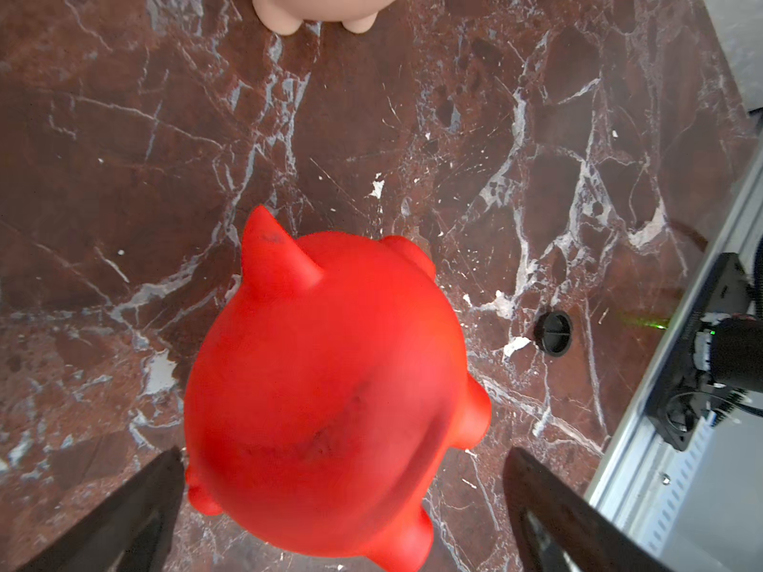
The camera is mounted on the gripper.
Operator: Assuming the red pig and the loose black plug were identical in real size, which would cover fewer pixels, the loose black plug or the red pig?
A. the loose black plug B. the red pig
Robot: A.
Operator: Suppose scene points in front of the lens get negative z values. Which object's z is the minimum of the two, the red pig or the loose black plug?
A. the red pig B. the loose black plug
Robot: B.
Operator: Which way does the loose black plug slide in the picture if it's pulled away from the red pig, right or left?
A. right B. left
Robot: A.
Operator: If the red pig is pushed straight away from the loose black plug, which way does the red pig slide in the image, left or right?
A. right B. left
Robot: B.
